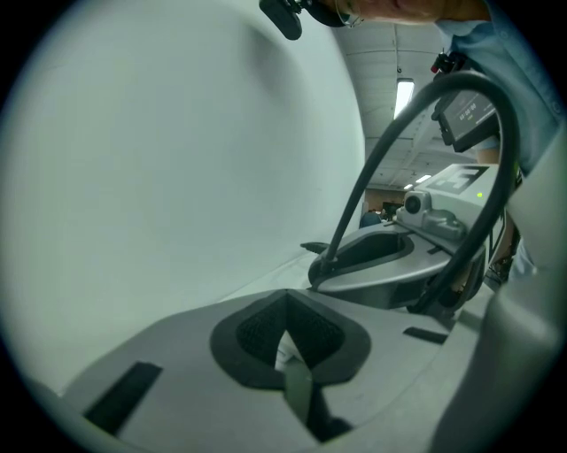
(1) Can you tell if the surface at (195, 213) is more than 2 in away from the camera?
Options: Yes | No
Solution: Yes
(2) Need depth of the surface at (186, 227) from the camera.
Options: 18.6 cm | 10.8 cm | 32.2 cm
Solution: 10.8 cm
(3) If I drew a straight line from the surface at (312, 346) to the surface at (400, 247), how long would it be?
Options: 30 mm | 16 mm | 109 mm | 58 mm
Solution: 109 mm
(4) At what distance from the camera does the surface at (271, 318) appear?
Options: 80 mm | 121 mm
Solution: 80 mm
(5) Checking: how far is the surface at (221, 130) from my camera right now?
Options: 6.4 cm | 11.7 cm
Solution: 11.7 cm
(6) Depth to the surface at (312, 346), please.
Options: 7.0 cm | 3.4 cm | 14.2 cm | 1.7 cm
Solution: 7.0 cm
